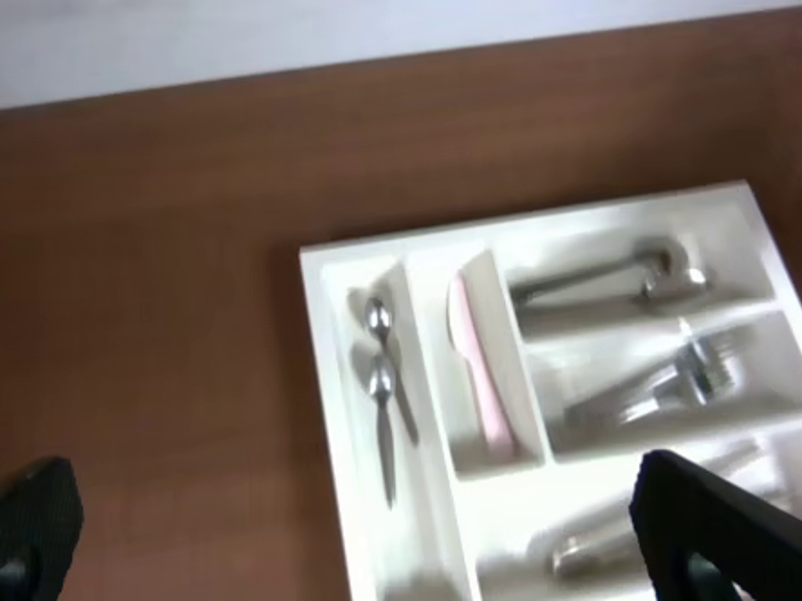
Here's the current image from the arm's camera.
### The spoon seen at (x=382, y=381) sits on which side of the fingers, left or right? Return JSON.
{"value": "right"}

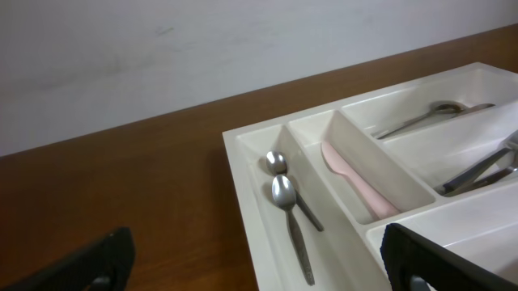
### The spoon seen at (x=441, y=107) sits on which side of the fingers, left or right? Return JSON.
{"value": "right"}

